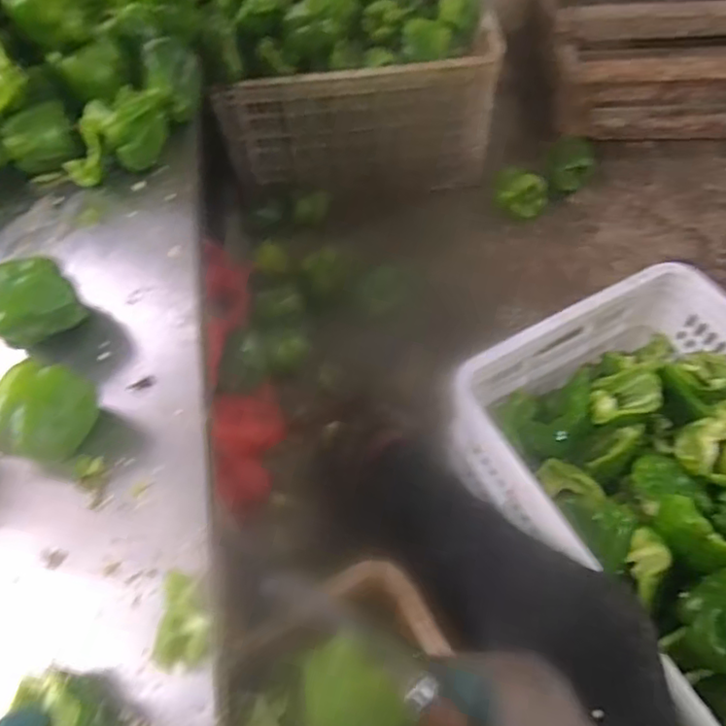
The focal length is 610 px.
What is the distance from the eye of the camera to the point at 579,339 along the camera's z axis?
79.7 centimetres

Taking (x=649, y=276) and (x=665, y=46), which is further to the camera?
(x=665, y=46)

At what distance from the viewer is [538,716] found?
0.298 metres

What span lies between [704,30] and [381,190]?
32.33 inches

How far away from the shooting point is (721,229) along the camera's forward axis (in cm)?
121.0

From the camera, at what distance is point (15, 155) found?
2.374 feet

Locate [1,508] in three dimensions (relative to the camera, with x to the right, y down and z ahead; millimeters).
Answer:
(-314, 127, 540)

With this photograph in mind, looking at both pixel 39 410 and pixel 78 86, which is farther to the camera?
pixel 78 86

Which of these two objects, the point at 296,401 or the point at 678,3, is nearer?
the point at 296,401

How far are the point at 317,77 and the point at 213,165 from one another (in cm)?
26.5

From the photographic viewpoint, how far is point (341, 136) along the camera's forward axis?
3.739 feet

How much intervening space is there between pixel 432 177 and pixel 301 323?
16.24 inches

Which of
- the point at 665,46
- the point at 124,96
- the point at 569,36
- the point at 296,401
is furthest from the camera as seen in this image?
the point at 665,46

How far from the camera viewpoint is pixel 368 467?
894 millimetres

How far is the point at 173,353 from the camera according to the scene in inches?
24.10

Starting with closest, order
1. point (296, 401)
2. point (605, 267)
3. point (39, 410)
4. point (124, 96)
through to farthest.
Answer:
point (39, 410) < point (124, 96) < point (296, 401) < point (605, 267)

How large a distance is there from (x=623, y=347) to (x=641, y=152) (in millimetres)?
649

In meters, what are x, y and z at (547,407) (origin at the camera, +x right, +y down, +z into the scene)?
(0.248, 0.060, 0.814)

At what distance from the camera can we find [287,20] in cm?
100.6

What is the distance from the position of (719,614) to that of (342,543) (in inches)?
18.47

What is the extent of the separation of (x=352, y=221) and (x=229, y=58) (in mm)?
389

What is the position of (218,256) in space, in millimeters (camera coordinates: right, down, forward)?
(-260, -193, 1098)

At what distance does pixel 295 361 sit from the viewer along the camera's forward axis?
39.99 inches
